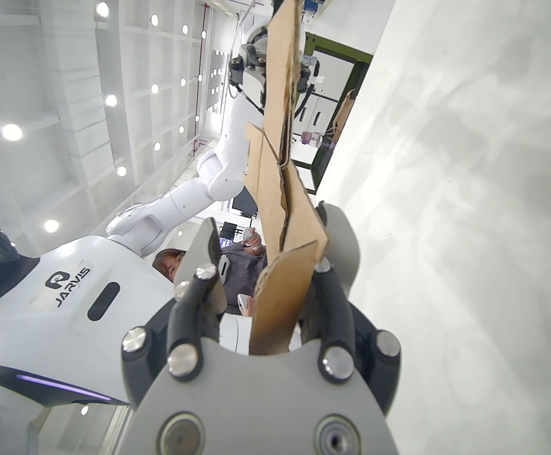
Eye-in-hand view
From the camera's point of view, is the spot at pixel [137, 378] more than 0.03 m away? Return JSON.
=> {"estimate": true}
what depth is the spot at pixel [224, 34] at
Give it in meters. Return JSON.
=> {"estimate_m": 6.02}
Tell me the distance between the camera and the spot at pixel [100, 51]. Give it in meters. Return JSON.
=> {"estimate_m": 3.58}
